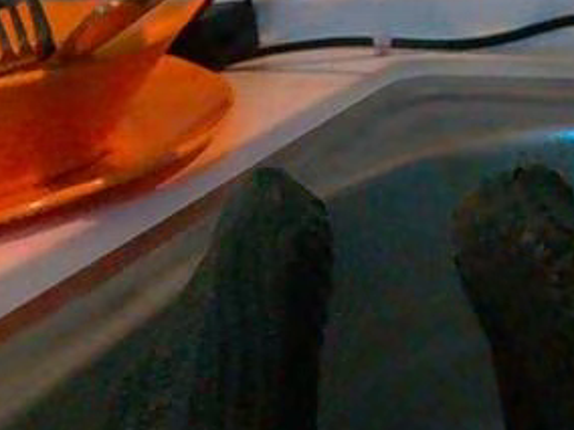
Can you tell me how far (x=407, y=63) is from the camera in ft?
1.410

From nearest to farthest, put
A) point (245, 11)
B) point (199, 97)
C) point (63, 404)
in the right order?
point (63, 404) → point (199, 97) → point (245, 11)

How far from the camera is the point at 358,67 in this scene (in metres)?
0.439

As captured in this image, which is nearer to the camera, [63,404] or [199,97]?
[63,404]

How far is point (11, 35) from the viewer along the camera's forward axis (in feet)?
1.024

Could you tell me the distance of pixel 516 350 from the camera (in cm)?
7.8

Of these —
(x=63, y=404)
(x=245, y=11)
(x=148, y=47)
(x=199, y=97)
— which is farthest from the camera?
(x=245, y=11)

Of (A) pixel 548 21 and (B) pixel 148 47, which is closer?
(B) pixel 148 47

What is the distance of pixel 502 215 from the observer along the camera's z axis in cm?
8.7

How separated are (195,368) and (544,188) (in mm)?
43

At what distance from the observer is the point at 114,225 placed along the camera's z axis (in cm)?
31.1

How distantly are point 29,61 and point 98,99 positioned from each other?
3.7 cm

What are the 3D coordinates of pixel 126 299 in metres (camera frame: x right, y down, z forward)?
(-0.050, 0.026, 0.262)

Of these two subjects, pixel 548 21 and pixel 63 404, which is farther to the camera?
pixel 548 21

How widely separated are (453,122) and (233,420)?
294mm

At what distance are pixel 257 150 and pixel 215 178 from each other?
0.031m

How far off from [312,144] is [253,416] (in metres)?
0.287

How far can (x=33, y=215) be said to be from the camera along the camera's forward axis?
0.334 m

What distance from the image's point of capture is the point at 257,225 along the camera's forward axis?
9.0 cm

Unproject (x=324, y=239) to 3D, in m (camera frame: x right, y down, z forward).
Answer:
(0.005, 0.003, 0.097)

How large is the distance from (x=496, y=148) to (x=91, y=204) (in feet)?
0.540

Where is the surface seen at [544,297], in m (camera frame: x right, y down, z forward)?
(0.024, 0.008, 0.074)

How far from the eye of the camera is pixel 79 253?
29.5 cm
